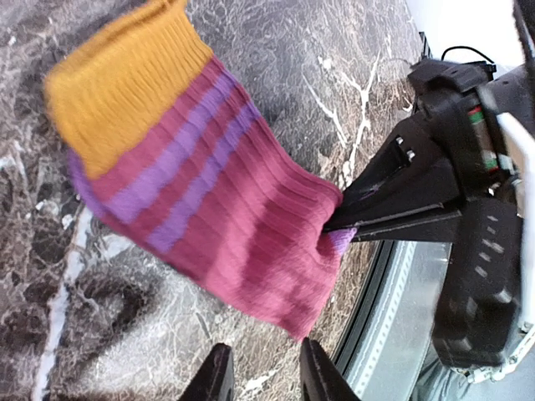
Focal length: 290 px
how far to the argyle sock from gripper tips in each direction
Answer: left: 3.5 cm, up: 5.3 cm, forward: 4.6 cm
